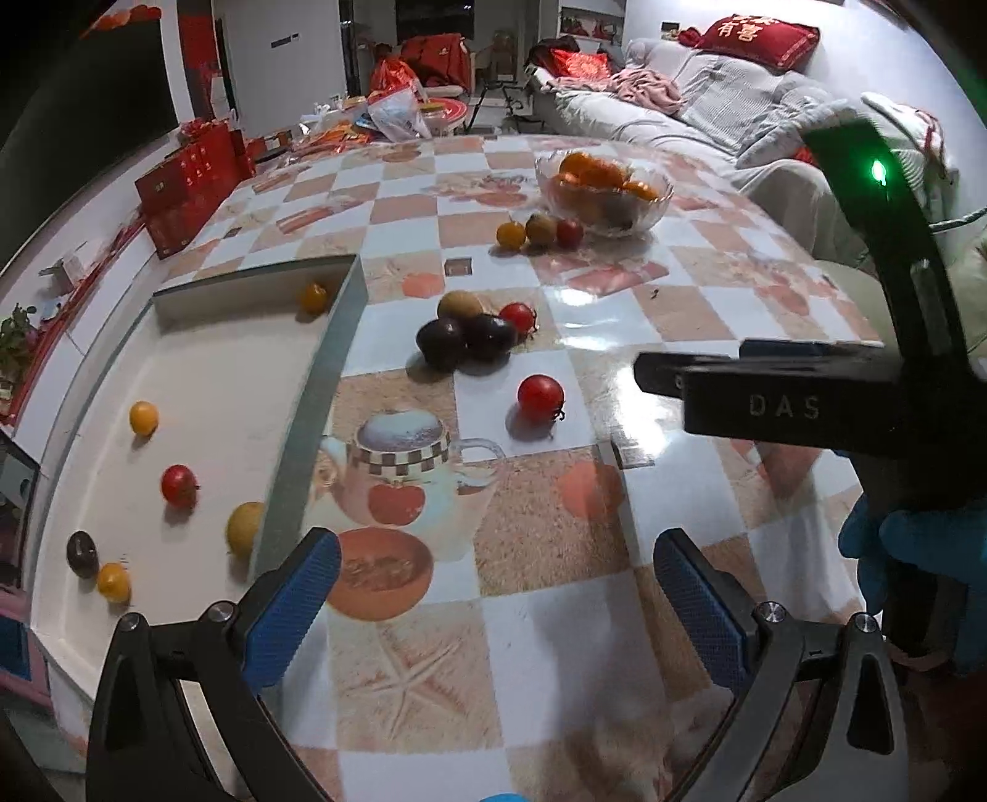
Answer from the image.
Input: If the frame were rotated by two half-turns, where would the red cherry tomato at (540, 393) sit relative to the yellow fruit at (245, 519), left or right?
Output: right
Input: To line the yellow fruit at (245, 519) up horizontally with the red cherry tomato at (540, 393) in the image, which way should it not slide, right or left?
Output: left
